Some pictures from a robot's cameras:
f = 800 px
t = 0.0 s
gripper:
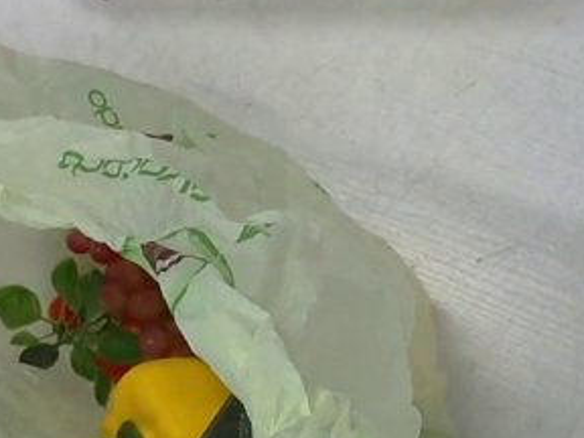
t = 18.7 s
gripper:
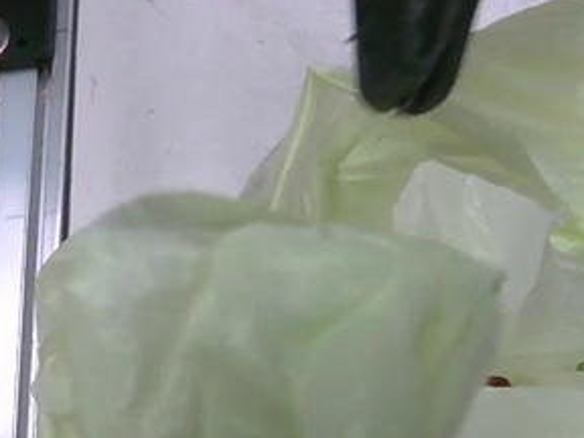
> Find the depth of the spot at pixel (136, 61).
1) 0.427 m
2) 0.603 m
1
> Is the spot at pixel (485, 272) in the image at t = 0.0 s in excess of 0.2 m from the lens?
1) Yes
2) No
1
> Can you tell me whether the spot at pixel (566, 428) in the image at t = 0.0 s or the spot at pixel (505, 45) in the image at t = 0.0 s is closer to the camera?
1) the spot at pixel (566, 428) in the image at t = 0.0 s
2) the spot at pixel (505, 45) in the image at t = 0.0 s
1
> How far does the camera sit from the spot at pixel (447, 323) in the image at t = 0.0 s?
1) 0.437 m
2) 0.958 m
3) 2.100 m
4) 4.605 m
1
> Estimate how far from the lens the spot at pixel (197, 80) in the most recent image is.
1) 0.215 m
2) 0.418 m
2
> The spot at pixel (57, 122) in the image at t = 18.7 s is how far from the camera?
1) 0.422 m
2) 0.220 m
1
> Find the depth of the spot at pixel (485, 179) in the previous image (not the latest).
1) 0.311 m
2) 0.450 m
2
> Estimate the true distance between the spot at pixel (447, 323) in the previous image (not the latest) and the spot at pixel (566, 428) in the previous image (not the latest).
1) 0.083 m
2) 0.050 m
1
